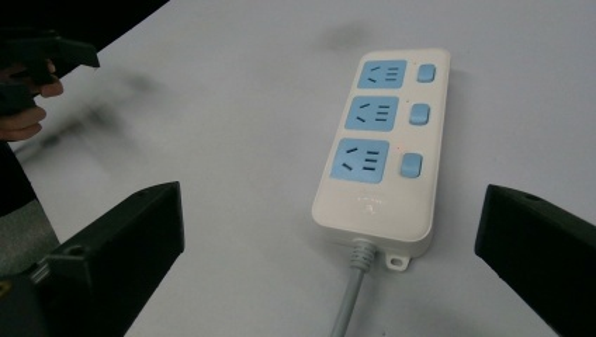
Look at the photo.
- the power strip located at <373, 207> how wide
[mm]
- 69 mm
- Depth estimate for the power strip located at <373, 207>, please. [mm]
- 181 mm
